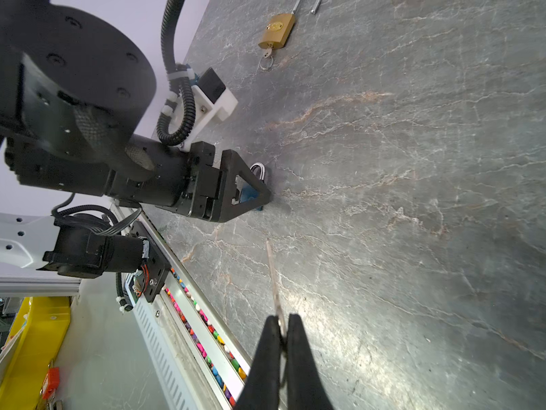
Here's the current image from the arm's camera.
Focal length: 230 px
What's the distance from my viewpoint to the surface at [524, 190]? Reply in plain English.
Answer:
The range from the camera to the surface at [524, 190] is 14.8 centimetres.
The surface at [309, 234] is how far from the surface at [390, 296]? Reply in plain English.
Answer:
The surface at [390, 296] and the surface at [309, 234] sit about 9.1 centimetres from each other.
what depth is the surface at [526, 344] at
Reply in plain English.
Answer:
The distance from the camera to the surface at [526, 344] is 13.4 centimetres.
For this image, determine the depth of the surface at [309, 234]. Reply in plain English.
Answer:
The surface at [309, 234] lies at roughly 24.6 centimetres from the camera.
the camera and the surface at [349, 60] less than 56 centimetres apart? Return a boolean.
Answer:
true
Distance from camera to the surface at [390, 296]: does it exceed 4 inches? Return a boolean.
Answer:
true
